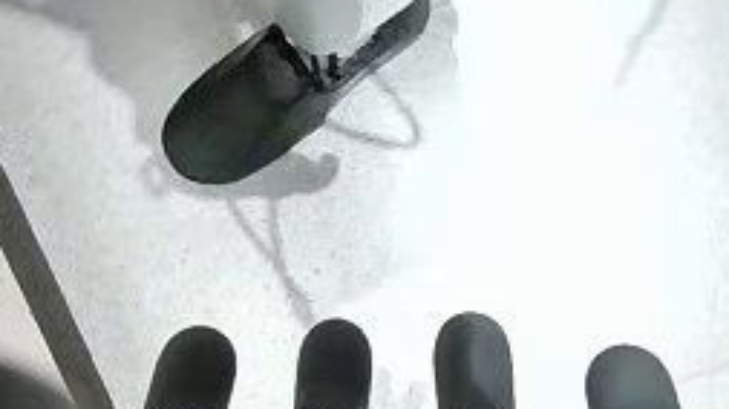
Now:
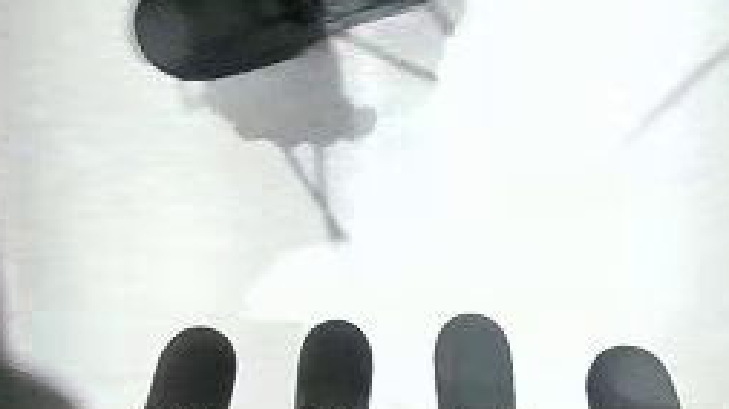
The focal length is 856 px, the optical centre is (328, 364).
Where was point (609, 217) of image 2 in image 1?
[660, 161]
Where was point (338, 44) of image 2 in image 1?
[349, 106]
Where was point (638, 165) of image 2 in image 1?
[670, 103]
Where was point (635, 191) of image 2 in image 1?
[676, 128]
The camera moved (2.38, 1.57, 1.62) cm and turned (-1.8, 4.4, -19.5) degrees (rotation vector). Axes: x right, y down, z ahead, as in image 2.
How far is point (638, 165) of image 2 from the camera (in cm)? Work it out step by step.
Same point in image 1: (670, 103)
Lens distortion: small
Corrected for the turn = (670, 103) rotated by (1.8, -4.4, 19.5) degrees = (669, 198)
Shift in y = 198 - 165 = 33 px
Pixels from centre = 198 - 364 = -166 px
Depth = (focal length * move down - pixels from centre * move ahead) / shift = (856 * 1.57 - (-166) * 1.62) / 33 = (1343.92 - (-268.92)) / 33 = 1612.84 / 33 = 48.9 cm
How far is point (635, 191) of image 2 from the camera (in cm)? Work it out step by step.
Same point in image 1: (676, 128)
Lens distortion: small
Corrected for the turn = (676, 128) rotated by (1.8, -4.4, 19.5) degrees = (666, 223)
Shift in y = 223 - 191 = 32 px
Pixels from centre = 223 - 364 = -141 px
Depth = (focal length * move down - pixels from centre * move ahead) / shift = (856 * 1.57 - (-141) * 1.62) / 32 = (1343.92 - (-228.42)) / 32 = 1572.34 / 32 = 49.1 cm
